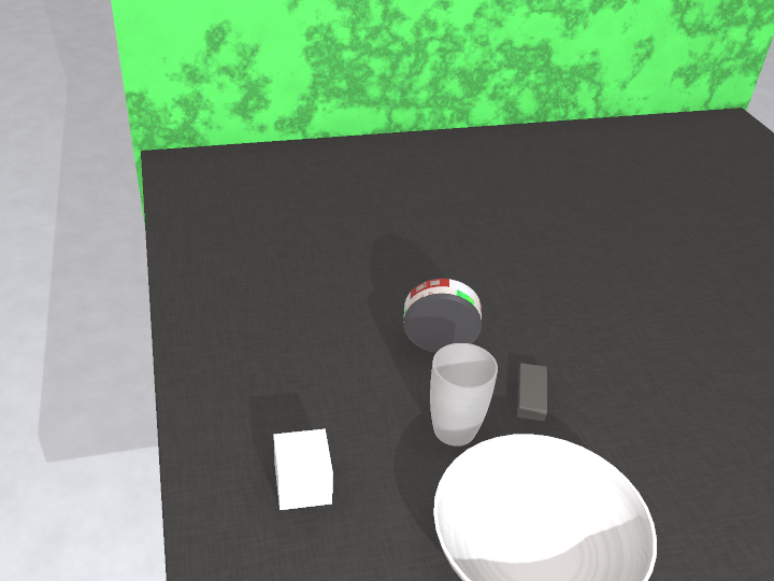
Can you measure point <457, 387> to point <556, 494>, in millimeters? 137
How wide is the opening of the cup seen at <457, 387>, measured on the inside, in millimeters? 58
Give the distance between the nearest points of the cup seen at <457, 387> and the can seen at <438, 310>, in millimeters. 78
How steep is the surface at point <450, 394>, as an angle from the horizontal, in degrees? 89
